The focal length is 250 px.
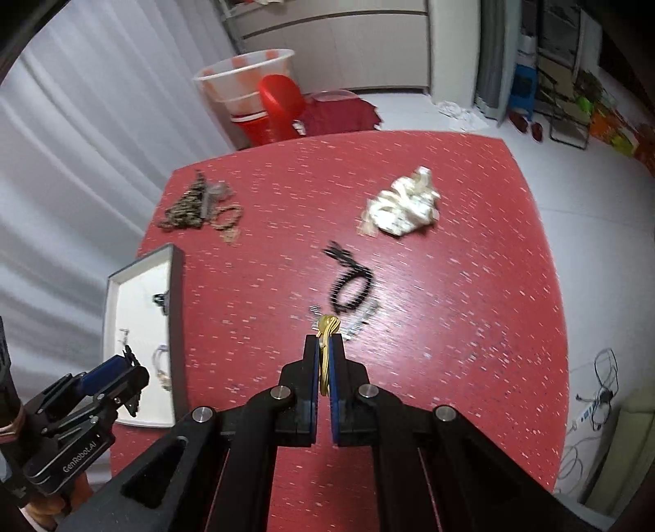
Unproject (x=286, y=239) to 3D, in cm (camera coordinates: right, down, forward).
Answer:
(-4.8, -5.7, 35.4)

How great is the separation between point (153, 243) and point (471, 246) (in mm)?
564

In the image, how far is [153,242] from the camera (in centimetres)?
43.6

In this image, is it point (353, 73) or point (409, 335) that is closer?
point (409, 335)

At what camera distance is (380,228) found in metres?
0.327

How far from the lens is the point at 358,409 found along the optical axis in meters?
0.071

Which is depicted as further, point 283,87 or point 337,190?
point 283,87

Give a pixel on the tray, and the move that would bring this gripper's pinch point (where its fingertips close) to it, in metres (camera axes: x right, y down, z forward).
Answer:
(110, 295), offset (-0.434, -0.004, 0.255)

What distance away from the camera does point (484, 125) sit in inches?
42.40

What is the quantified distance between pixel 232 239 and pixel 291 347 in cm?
19.7

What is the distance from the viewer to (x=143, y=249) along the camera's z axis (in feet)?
1.433

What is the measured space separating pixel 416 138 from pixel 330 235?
0.839 feet

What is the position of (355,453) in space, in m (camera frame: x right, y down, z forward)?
(0.040, 0.194, 0.231)

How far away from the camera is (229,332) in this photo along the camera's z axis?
0.320 metres

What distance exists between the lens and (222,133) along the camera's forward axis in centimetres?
101.0

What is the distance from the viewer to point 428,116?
1.186 m

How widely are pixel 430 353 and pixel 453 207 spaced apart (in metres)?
0.207

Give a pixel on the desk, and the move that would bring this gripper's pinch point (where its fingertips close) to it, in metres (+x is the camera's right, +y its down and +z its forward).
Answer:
[471,287], offset (0.184, -0.027, 0.141)

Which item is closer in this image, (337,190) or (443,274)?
(443,274)
